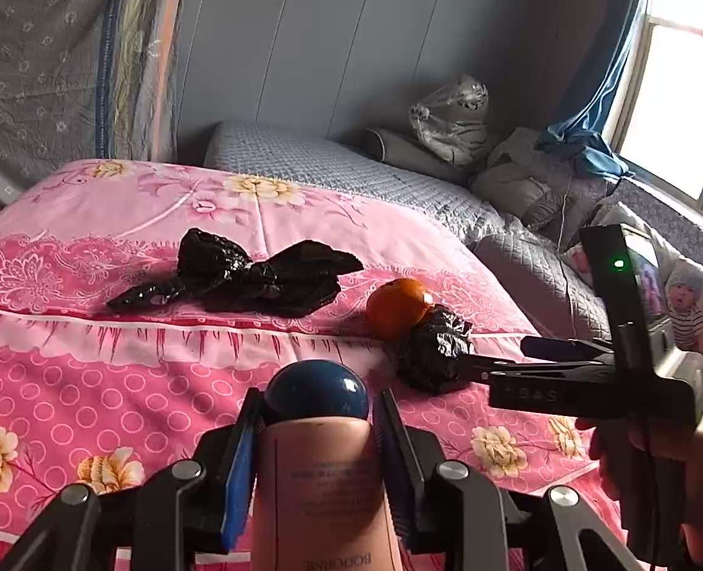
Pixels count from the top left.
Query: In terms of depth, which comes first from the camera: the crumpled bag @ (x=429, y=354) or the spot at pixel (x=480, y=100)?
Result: the crumpled bag @ (x=429, y=354)
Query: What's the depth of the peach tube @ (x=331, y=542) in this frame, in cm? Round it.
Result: 8 centimeters
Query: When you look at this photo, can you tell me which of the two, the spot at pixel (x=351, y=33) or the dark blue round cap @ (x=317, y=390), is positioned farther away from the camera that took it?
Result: the spot at pixel (x=351, y=33)
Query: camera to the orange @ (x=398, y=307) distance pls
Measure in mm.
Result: 333 millimeters
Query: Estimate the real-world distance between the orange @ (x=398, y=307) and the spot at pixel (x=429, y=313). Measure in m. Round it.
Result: 0.03 meters
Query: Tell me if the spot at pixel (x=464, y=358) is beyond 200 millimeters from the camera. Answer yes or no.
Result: yes
